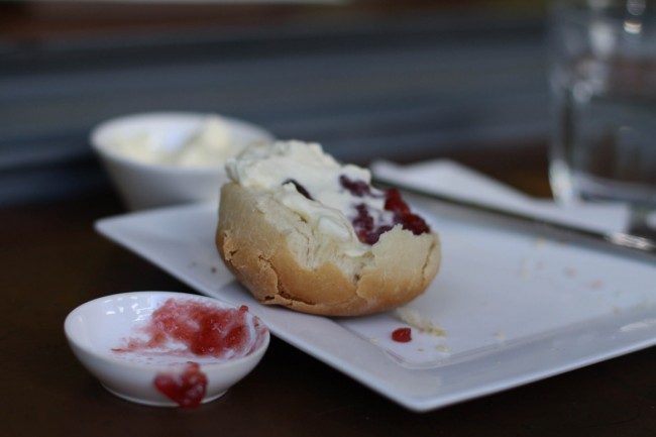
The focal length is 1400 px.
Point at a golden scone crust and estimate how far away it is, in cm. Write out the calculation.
Pixel: (313, 259)
Opposite edges: (216, 235), (426, 286)
Span in pixels = sqrt((426 - 216)^2 + (286 - 235)^2) = 216 px
Physical span ≈ 7.5 cm
Depth = focal length * physical span / span in pixels = 1400 * 7.5 / 216 = 48.6 cm
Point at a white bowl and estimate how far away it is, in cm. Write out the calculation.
Pixel: (144, 366)
Opposite edges: (66, 332), (255, 364)
Span in pixels = sqrt((255 - 66)^2 + (364 - 332)^2) = 192 px
Physical span ≈ 6.0 cm
Depth = focal length * physical span / span in pixels = 1400 * 6.0 / 192 = 43.8 cm
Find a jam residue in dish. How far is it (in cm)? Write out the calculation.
Pixel: (193, 341)
Opposite edges: (126, 357), (257, 321)
Span in pixels = sqrt((257 - 126)^2 + (357 - 321)^2) = 136 px
Physical span ≈ 4.4 cm
Depth = focal length * physical span / span in pixels = 1400 * 4.4 / 136 = 45.3 cm
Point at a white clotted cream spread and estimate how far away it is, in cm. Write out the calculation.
Pixel: (315, 182)
Opposite edges: (244, 151), (392, 222)
Span in pixels = sqrt((392 - 244)^2 + (222 - 151)^2) = 164 px
Physical span ≈ 6.0 cm
Depth = focal length * physical span / span in pixels = 1400 * 6.0 / 164 = 51.2 cm
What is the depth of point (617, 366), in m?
0.495
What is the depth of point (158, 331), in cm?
45.5
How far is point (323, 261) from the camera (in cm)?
48.6
